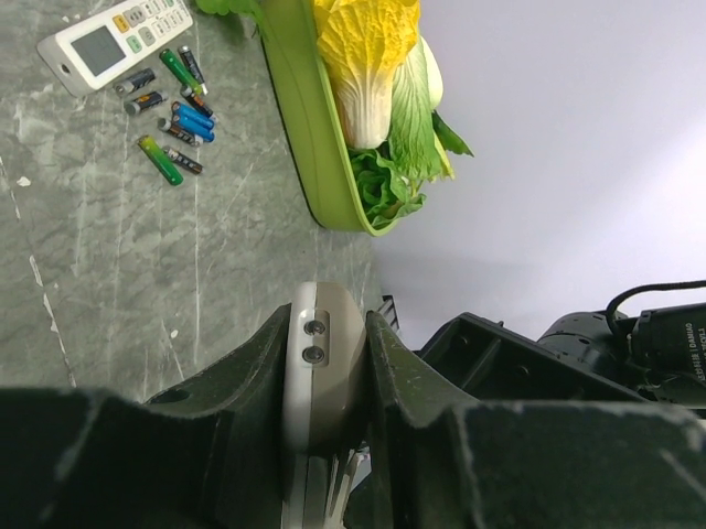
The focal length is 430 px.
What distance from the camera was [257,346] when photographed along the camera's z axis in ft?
0.344

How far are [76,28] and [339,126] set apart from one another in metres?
0.281

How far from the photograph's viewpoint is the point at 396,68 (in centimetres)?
50.1

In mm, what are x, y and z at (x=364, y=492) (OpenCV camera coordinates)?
(6, 100, 190)

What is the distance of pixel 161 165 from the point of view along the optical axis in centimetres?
33.5

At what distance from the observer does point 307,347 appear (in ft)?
0.357

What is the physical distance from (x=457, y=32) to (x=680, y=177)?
1.379ft

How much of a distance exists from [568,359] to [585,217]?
1.995 feet

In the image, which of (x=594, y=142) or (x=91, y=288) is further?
(x=594, y=142)

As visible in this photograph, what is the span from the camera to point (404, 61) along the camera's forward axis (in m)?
0.496

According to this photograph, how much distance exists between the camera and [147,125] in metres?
0.335

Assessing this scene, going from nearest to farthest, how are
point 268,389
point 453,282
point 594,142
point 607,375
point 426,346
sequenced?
point 268,389 < point 426,346 < point 607,375 < point 594,142 < point 453,282

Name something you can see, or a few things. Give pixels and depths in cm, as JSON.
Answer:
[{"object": "black motor housing", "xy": [662, 336], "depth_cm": 23.0}, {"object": "grey screen", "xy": [111, 43], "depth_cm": 28.9}]

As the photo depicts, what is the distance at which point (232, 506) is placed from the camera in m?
0.067

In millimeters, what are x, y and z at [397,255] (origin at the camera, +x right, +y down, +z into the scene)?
(89, -24, 837)

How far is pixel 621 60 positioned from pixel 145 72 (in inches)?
26.45

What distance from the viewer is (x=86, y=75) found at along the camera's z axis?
26.8 cm

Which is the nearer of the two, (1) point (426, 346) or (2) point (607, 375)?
(1) point (426, 346)
